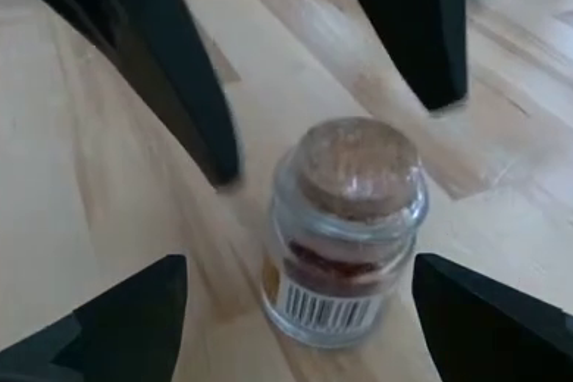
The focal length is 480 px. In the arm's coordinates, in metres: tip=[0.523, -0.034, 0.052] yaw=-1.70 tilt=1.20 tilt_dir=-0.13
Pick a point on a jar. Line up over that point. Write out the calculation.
Jar: pixel (350, 187)
Spot straight below the gripper: (300, 372)
Offset right in the image ~ 0.010 m
Offset up in the image ~ 0.011 m
Image right, in the arm's axes = (cos(yaw), sin(yaw)) = (cos(-1.70), sin(-1.70)) = (-0.129, -0.992)
Image up, in the arm's axes = (-sin(yaw), cos(yaw)) = (0.992, -0.129)
Move = offset right * image right + offset up * image up = 0.010 * (-0.129, -0.992) + 0.011 * (0.992, -0.129) = (0.010, -0.011) m
Target = tip + move = (0.523, -0.034) + (0.010, -0.011) = (0.533, -0.045) m
Length of the move = sqrt(0.010**2 + (-0.011)**2) = 0.015 m
Lined up before moving (within 0.02 m)? 0.015 < 0.02, so yes
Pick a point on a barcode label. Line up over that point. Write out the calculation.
Barcode label: pixel (326, 315)
Spot straight below the gripper: (300, 372)
Offset right in the image ~ 0.006 m
Offset up in the image ~ 0.005 m
Image right, in the arm's axes = (cos(yaw), sin(yaw)) = (cos(-1.70), sin(-1.70)) = (-0.129, -0.992)
Image up, in the arm's axes = (-sin(yaw), cos(yaw)) = (0.992, -0.129)
Move = offset right * image right + offset up * image up = 0.006 * (-0.129, -0.992) + 0.005 * (0.992, -0.129) = (0.004, -0.007) m
Target = tip + move = (0.523, -0.034) + (0.004, -0.007) = (0.527, -0.041) m
Length of the move = sqrt(0.004**2 + (-0.007)**2) = 0.008 m
Lined up before moving (within 0.02 m)? 0.008 < 0.02, so yes
